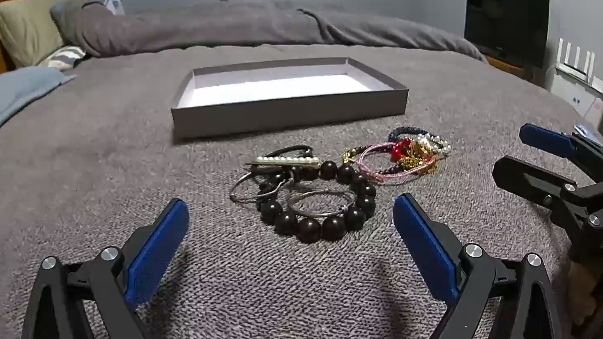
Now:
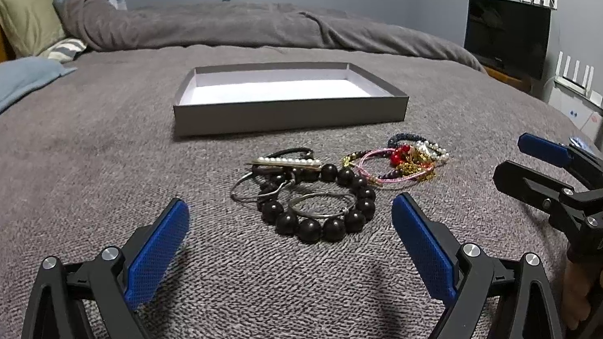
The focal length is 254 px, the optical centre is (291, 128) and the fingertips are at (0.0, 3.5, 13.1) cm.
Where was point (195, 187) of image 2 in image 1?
[195, 189]
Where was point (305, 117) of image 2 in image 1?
[305, 114]
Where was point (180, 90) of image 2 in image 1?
[178, 93]
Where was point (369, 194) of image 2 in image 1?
[369, 190]
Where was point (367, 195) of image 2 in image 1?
[367, 191]
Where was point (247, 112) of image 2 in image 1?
[247, 112]
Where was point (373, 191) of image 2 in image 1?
[374, 187]
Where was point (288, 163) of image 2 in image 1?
[287, 162]
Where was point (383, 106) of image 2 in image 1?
[383, 100]
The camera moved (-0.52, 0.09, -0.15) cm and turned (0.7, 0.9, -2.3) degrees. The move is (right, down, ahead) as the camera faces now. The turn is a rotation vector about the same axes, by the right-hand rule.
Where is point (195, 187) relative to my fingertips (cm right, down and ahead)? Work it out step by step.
Match in image 1: (195, 189)
Lens distortion: small
Corrected for the turn = (195, 189) rotated by (-0.7, -0.9, 2.3) degrees = (188, 189)
Shift in x = 188 − 195 = -7 px, too small to triangulate
Depth by eye ≈ 18.3 cm
Right of the camera ≈ -7.4 cm
Down from the camera ≈ 4.6 cm
From the fingertips = (right, down, depth) − fingertips = (-7.4, 4.6, 18.3) − (0.0, 3.5, 13.1) = (-7.4, 1.1, 5.2) cm
Between the fingers? no
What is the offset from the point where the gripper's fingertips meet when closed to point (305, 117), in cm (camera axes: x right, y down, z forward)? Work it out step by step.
Match in image 1: (305, 114)
Lens distortion: small
Corrected for the turn = (305, 114) rotated by (-0.7, -0.9, 2.3) degrees = (301, 118)
Shift in x = 301 − 305 = -4 px, too small to triangulate
Depth by eye ≈ 28.4 cm
Right of the camera = (x − centre x) × depth ÷ focal length = (305 − 291) × 28.4 ÷ 254 = 1.6 cm
Down from the camera = (y − centre y) × depth ÷ focal length = (117 − 128) × 28.4 ÷ 254 = -1.2 cm
From the fingertips = (right, down, depth) − fingertips = (1.6, -1.2, 28.4) − (0.0, 3.5, 13.1) = (1.6, -4.7, 15.3) cm
Between the fingers? no
